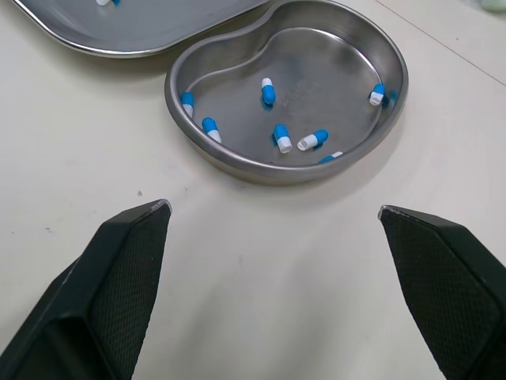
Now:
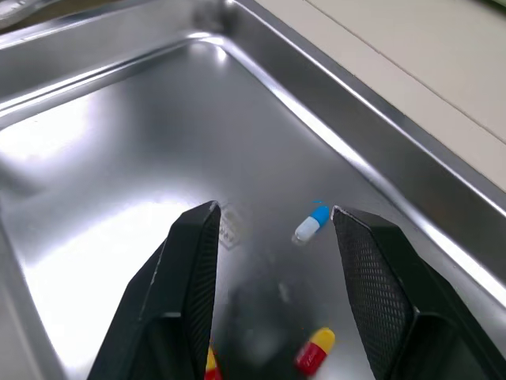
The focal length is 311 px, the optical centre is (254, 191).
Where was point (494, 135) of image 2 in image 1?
out of view
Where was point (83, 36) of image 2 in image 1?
out of view
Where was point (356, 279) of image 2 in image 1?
on the gripper
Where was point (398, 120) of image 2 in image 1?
out of view
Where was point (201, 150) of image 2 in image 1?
out of view
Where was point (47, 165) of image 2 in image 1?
out of view
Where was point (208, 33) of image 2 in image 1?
out of view
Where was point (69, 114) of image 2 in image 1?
out of view
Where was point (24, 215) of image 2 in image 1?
out of view
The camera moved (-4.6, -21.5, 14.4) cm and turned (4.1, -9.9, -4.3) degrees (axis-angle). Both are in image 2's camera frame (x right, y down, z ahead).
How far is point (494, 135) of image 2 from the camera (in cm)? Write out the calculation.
Match in image 1: out of view, so can't triangulate
Depth ≈ 20.3 cm
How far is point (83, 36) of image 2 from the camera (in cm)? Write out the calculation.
Match in image 1: out of view, so can't triangulate
Depth ≈ 17.7 cm
